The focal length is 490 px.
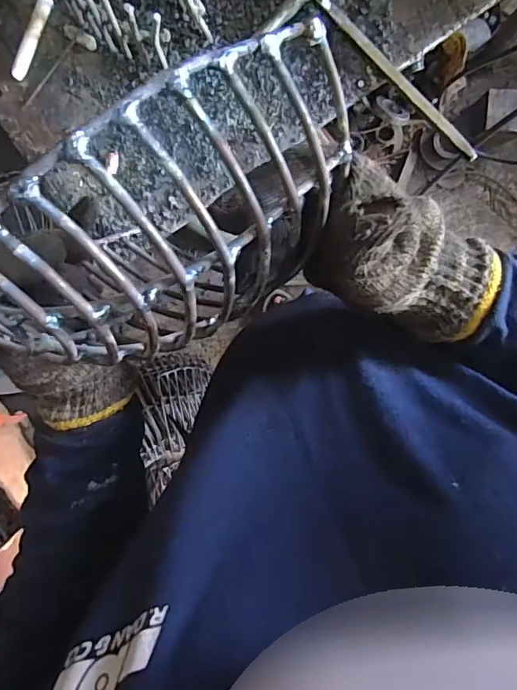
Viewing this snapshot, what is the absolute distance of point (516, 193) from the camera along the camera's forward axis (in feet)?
3.980

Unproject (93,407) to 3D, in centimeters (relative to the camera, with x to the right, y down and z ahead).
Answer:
(-11.4, 4.1, 34.8)

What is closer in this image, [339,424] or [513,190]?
[339,424]

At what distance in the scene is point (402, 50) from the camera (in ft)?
1.319

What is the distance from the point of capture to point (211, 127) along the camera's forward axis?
0.621 feet

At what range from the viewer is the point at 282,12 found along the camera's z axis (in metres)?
0.392

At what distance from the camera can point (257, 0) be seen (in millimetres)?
403

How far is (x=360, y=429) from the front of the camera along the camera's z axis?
26.9cm

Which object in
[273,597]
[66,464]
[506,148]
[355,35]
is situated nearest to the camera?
[273,597]

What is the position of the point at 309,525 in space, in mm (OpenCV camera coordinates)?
(24, 81, 233)

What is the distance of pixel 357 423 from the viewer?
0.273 m

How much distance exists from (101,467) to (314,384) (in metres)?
0.169

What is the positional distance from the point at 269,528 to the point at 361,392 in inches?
3.74

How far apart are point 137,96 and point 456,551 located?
0.209 m

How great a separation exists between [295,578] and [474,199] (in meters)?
1.258

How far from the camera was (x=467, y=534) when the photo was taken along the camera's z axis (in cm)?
19.5

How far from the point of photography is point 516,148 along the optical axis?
119.1 cm

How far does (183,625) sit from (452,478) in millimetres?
127

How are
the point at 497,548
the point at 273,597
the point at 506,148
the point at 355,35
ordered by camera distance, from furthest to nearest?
the point at 506,148 → the point at 355,35 → the point at 273,597 → the point at 497,548

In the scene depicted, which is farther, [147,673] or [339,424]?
[339,424]

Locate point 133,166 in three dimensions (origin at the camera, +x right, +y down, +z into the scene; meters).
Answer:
(-0.113, -0.163, 0.427)

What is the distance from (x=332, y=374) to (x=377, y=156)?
1.072 meters

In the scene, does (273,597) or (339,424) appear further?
(339,424)
